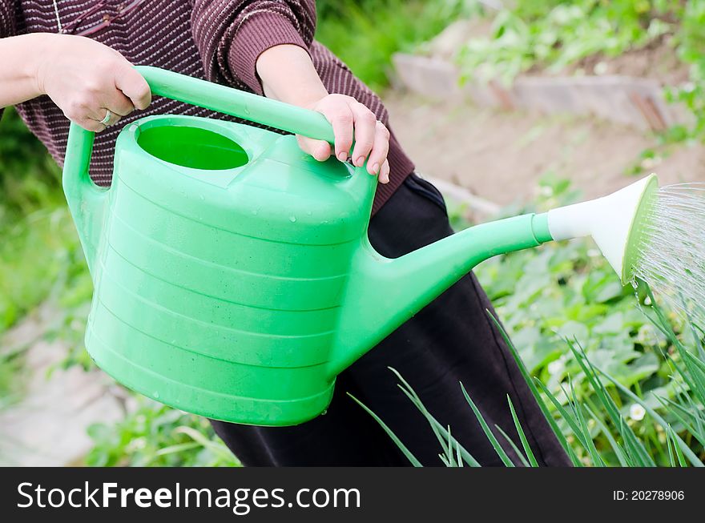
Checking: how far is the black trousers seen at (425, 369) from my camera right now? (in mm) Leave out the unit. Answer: 1597
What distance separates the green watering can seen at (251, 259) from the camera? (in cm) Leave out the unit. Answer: 128.4
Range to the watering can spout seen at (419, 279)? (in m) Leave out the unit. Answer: 1.335
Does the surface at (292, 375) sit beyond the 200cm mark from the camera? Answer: No.
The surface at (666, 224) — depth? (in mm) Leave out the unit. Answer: 1253
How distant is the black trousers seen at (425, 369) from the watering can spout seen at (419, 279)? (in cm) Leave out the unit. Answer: 28.6
